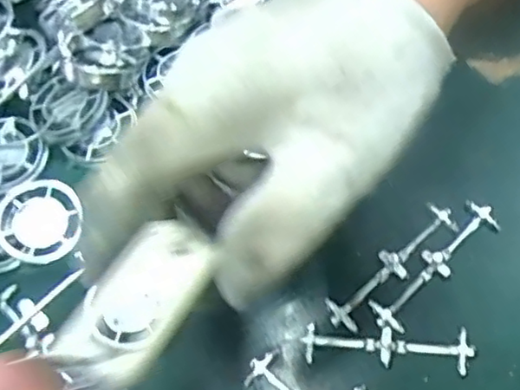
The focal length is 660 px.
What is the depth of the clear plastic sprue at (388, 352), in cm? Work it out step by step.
Endpoints: (305, 348), (475, 352)
Real span ≈ 7.1 cm
Span in pixels = √((475 - 305)² + (352 - 348)²) = 170 px
Depth = focal length × real span / span in pixels = 660 × 7.1 / 170 = 27.6 cm
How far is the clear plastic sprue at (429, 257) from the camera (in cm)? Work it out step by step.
Endpoints: (492, 209), (378, 325)
Real span ≈ 7.1 cm
Span in pixels = √((492 - 378)² + (325 - 209)²) = 163 px
Depth = focal length × real span / span in pixels = 660 × 7.1 / 163 = 28.7 cm
